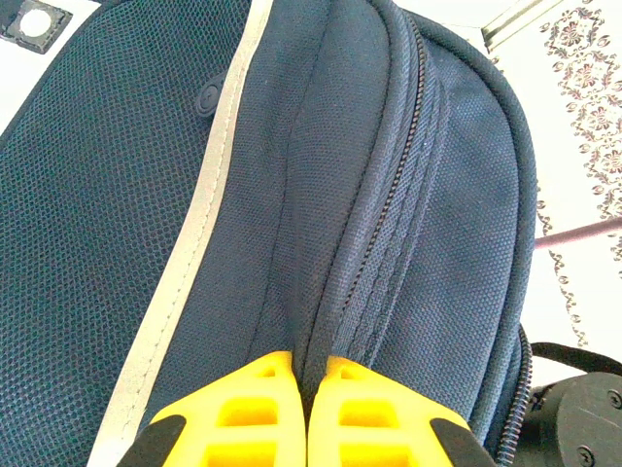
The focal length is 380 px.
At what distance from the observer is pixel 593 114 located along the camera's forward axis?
488 millimetres

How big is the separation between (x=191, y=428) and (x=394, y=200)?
61 mm

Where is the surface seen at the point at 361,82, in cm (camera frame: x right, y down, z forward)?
(1.4, -3.8, 9.3)

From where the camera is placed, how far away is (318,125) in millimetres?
95

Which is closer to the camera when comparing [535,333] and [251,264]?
[251,264]

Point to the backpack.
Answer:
(292, 175)

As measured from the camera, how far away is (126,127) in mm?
151

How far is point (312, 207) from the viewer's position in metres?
0.091

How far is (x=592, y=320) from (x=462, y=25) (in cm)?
44.9

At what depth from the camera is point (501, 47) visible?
1.885 feet

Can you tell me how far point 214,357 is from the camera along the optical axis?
120 millimetres

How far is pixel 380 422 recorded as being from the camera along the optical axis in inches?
2.77

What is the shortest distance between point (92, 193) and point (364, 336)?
12.0cm

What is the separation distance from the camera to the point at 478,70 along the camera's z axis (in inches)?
4.39

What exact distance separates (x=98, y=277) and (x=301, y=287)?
91 millimetres

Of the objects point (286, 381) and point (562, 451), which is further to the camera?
point (562, 451)

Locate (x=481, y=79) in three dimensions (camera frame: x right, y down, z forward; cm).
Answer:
(5.2, -4.6, 11.2)

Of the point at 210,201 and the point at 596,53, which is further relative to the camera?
the point at 596,53
